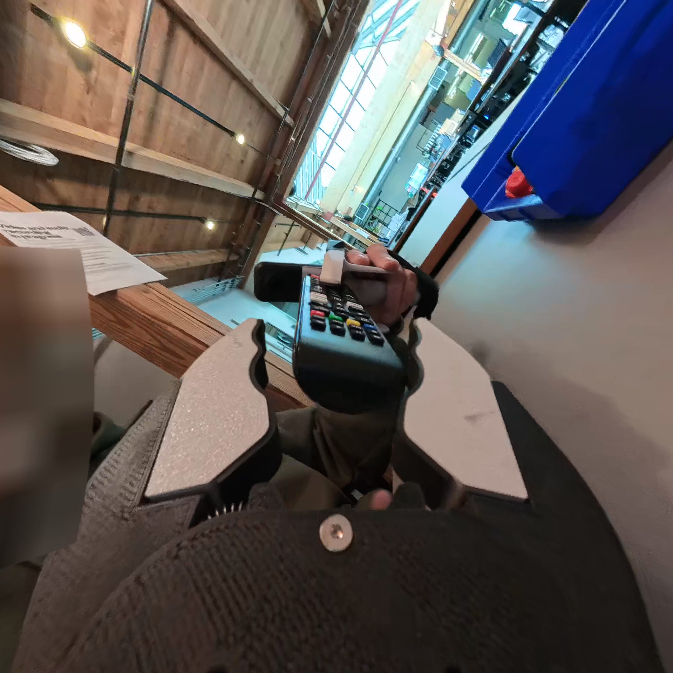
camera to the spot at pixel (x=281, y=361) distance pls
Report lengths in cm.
99.9
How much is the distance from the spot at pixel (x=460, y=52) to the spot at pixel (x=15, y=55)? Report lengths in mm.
5734
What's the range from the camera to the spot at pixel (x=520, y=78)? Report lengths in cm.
268.6
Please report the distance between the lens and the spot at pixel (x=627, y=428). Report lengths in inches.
5.7
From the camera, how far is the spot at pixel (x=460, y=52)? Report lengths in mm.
4633
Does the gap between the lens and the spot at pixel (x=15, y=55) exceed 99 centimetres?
Yep
